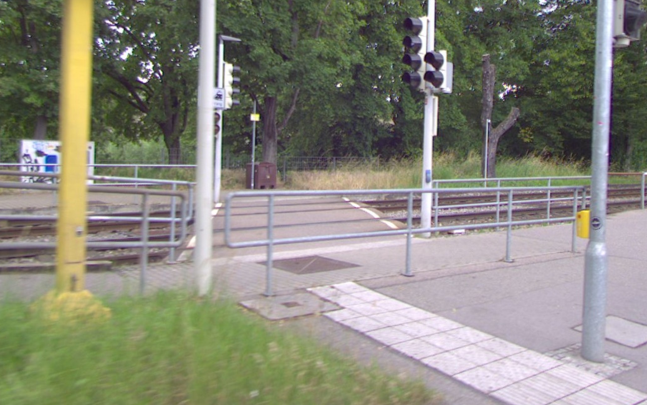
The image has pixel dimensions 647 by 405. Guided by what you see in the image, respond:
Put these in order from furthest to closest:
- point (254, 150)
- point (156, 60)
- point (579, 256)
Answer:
point (156, 60), point (254, 150), point (579, 256)

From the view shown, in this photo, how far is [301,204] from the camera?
1551cm

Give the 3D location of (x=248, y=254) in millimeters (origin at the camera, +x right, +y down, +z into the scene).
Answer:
(-953, 626, 7969)

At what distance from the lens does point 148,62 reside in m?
28.2

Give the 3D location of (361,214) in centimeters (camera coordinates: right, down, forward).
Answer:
(82, 24, 1331)

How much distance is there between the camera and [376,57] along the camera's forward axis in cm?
2634

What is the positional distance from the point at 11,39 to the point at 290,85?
9.05 meters

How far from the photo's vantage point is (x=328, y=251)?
8255 mm

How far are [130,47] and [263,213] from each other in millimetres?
21184

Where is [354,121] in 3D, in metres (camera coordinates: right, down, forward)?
(1.51, -3.72, 29.43)

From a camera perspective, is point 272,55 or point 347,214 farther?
point 272,55

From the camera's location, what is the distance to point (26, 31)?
1866cm

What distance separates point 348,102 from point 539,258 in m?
20.7

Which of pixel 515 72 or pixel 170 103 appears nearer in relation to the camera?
pixel 170 103

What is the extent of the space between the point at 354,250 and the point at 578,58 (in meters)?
26.1

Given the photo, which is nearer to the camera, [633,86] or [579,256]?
[579,256]

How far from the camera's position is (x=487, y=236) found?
10.00m

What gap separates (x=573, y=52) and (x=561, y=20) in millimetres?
3191

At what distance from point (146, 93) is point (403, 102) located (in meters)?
12.7

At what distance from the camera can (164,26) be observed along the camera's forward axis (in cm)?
1926

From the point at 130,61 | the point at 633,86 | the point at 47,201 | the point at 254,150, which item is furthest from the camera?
the point at 633,86

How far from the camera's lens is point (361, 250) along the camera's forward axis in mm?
8429

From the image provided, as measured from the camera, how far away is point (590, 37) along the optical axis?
3017 centimetres
